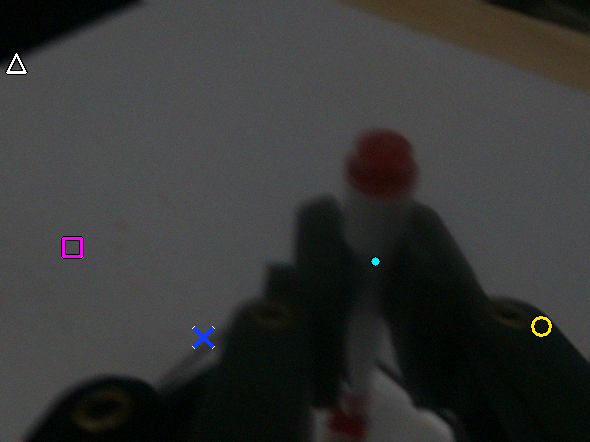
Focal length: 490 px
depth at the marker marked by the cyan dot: 9 cm
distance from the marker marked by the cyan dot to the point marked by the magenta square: 18 cm
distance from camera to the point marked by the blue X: 19 cm
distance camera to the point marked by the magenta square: 23 cm
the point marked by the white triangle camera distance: 34 cm
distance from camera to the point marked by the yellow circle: 7 cm
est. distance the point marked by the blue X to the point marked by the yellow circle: 14 cm
